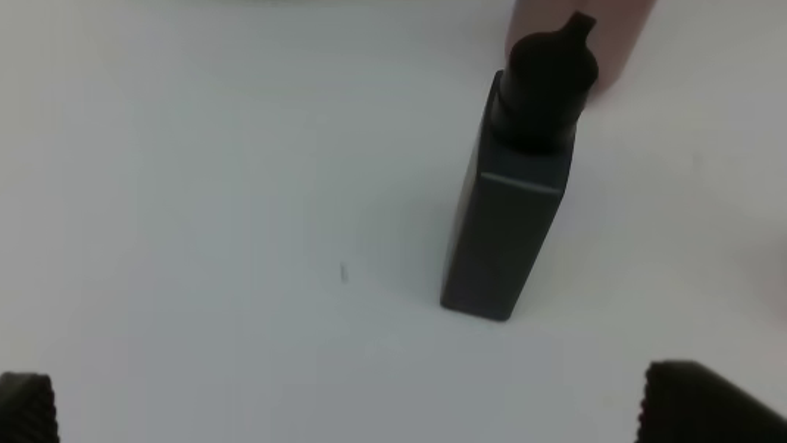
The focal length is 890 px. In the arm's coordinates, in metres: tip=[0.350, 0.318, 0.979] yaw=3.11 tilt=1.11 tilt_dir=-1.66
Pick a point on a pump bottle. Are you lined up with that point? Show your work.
Pump bottle: at (515, 202)
Spot straight below the gripper: below the picture
Gap right in the picture ~ 0.085 m
Gap up in the picture ~ 0.151 m
Picture right, in the arm's axes = (cos(yaw), sin(yaw)) = (cos(3.11), sin(3.11)) = (-1.000, 0.032)
Picture up, in the arm's axes = (-sin(yaw), cos(yaw)) = (-0.032, -1.000)
Move = gap right * picture right + gap up * picture up = 0.085 * (-1.000, 0.032) + 0.151 * (-0.032, -1.000) = (-0.090, -0.148) m
Target = tip + move = (0.350, 0.318) + (-0.090, -0.148) = (0.260, 0.170) m
Distance to move = sqrt((-0.090)**2 + (-0.148)**2) = 0.173 m
Lined up (within 0.02 m)? 0.173 >= 0.02, so no
